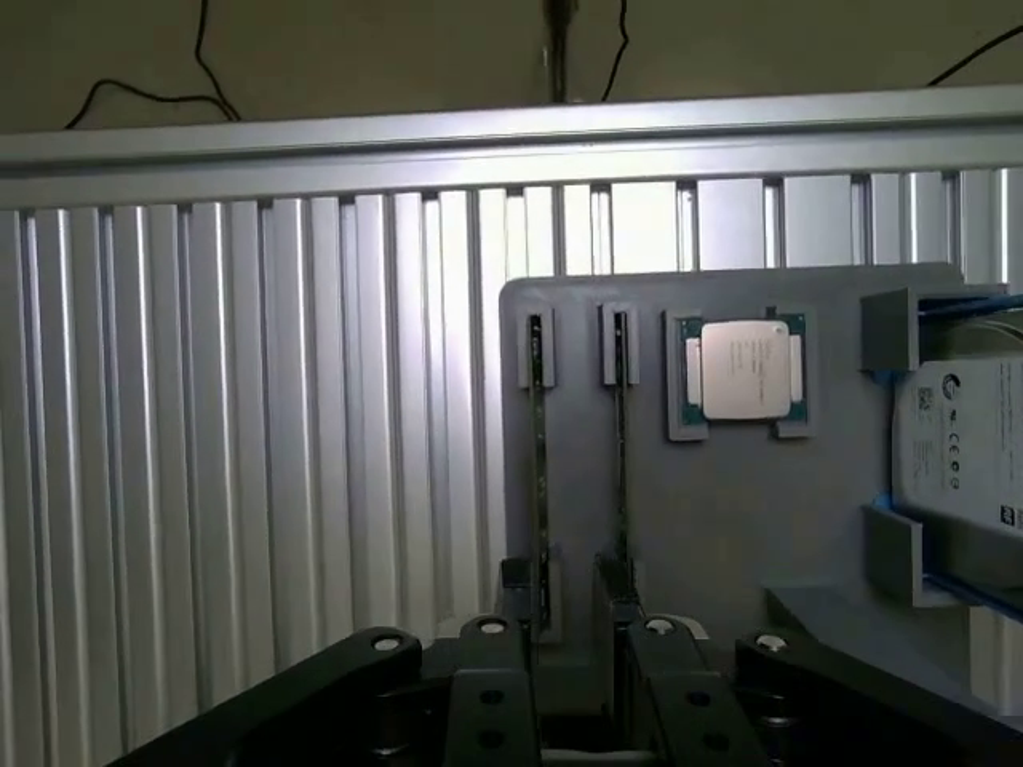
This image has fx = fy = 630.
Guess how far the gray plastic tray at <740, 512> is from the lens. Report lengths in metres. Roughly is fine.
0.28
